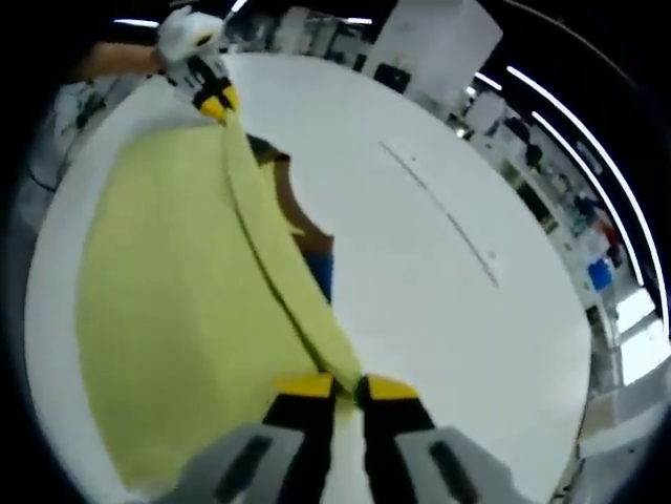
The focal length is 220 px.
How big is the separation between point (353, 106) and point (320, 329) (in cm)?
52.4

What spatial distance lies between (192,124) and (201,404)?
0.347 m

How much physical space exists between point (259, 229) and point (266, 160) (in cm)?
10.1

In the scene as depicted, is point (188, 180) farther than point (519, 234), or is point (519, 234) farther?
point (519, 234)

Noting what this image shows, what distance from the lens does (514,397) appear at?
0.159 meters

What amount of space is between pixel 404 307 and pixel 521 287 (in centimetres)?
25.2

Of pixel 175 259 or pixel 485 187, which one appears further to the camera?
pixel 485 187

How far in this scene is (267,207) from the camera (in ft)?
0.532

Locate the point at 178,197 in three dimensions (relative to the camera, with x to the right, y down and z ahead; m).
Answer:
(-0.147, -0.065, 0.144)

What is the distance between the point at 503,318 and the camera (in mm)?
212

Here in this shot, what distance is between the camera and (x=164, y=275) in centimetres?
11.2

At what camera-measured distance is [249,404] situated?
9.2 centimetres

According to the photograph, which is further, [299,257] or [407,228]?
[407,228]

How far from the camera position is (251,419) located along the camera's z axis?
0.089m

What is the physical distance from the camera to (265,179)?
0.610 ft

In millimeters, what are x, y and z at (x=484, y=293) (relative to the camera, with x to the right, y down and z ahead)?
(163, 26, 220)

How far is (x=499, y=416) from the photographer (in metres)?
0.143

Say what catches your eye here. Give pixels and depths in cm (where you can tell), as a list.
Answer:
- garment (157, 315)
- table (440, 294): 19.2 cm
